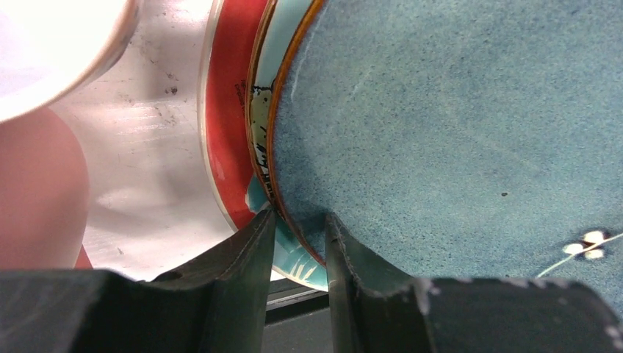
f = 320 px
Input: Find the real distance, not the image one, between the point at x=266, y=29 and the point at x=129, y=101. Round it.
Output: 0.07 meters.
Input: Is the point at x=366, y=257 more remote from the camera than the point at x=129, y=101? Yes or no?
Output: No.
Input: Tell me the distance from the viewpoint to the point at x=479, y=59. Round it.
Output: 0.11 meters.
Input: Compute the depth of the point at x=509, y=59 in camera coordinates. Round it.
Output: 0.11 meters.
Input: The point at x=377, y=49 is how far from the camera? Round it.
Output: 0.10 meters.
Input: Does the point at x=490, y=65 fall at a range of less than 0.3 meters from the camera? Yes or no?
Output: Yes.
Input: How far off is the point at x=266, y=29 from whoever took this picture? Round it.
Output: 0.10 meters.
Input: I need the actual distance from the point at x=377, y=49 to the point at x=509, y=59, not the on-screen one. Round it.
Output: 0.05 meters.
